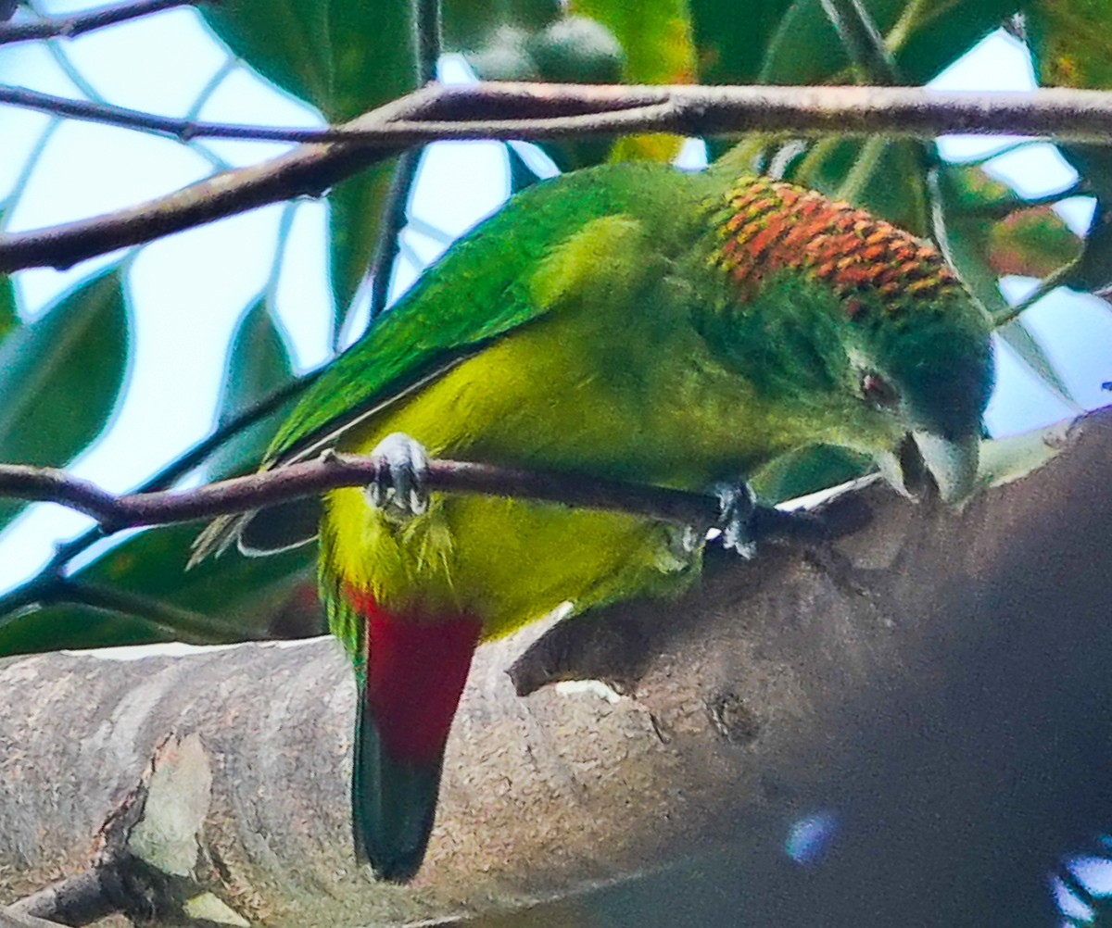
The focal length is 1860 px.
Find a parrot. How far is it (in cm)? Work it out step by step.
Position in the image: (597, 395)
Edge pixels: (330, 607), (897, 229)
Span in the image = √((897 − 330)² + (607 − 229)²) = 681 px
Real span ≈ 9.5 cm
Depth = focal length × real span ÷ span in the image = 1860 × 9.5 ÷ 681 = 25.9 cm
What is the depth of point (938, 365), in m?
0.23
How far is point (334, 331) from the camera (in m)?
0.28
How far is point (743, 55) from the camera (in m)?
0.27
